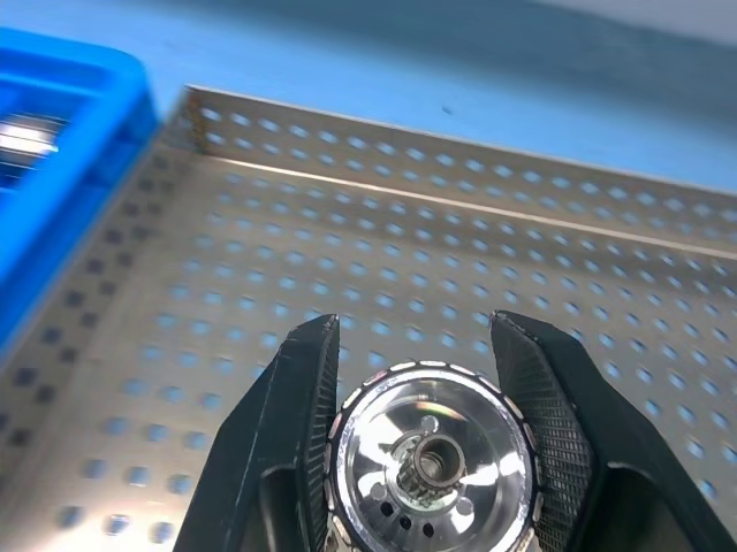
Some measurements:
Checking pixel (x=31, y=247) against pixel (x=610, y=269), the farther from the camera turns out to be pixel (x=610, y=269).
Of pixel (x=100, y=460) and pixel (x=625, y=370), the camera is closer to pixel (x=100, y=460).
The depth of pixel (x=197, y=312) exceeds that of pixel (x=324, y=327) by 0.112 meters.
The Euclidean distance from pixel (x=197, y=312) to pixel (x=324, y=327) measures 0.130 meters.
